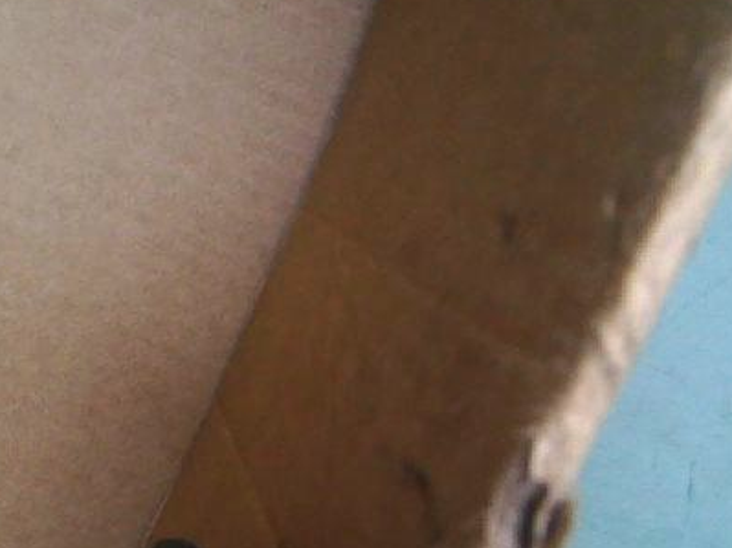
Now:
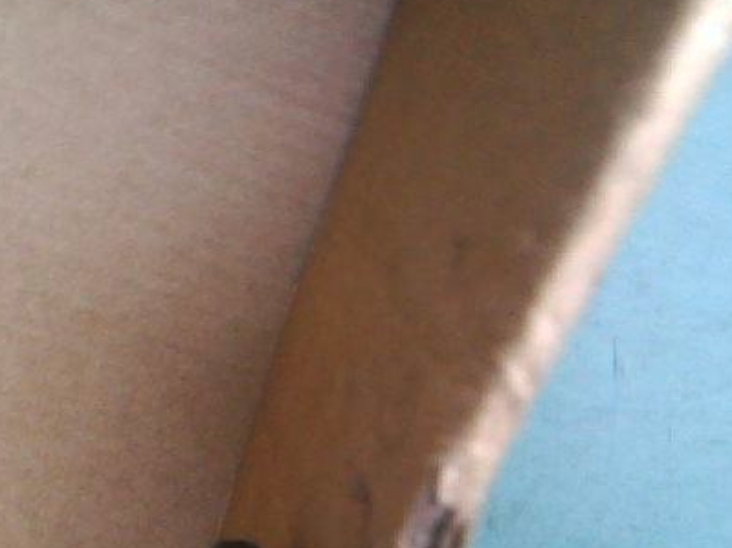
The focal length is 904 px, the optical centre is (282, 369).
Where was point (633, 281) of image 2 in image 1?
[721, 408]
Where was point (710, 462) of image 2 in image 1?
out of view
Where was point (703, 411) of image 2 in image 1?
out of view
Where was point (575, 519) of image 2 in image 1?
out of view
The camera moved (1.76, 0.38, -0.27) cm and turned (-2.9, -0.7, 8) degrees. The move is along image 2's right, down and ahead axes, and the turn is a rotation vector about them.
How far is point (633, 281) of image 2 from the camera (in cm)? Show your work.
Match in image 1: (721, 408)
Lens distortion: small
Corrected for the turn = (721, 408) rotated by (2.9, 0.7, -8) degrees = (733, 300)
Shift in x = 733 - 633 = 100 px
Pixels from centre = 733 - 282 = 451 px
Depth = (focal length * move right - pixels from centre * move ahead) / shift = (904 * 1.76 - 451 * (-0.27)) / 100 = (1591.04 - (-121.77)) / 100 = 1712.81 / 100 = 17.1 cm
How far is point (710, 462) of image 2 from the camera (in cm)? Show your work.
Match in image 1: out of view, so can't triangulate
Depth ≈ 18.2 cm
